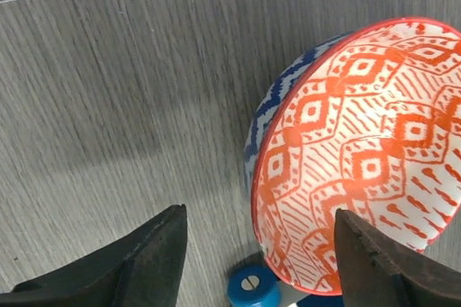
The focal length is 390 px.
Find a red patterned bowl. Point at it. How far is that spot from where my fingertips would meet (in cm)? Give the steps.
Where the fingertips would meet: pixel (258, 215), depth ~ 14.9 cm
Red patterned bowl: pixel (373, 150), depth ~ 20.3 cm
Forward = object depth - fingertip depth = 20.3 - 14.9 = 5.4 cm
Right of the fingertips ~ 5.9 cm
Down from the fingertips ~ -2.7 cm
Straight-line distance = sqrt(forward**2 + right**2 + down**2) = sqrt(5.4**2 + 5.9**2 + (-2.7)**2) = 8.4 cm
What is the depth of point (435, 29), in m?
0.136
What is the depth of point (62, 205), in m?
0.157
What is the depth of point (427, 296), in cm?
6.3
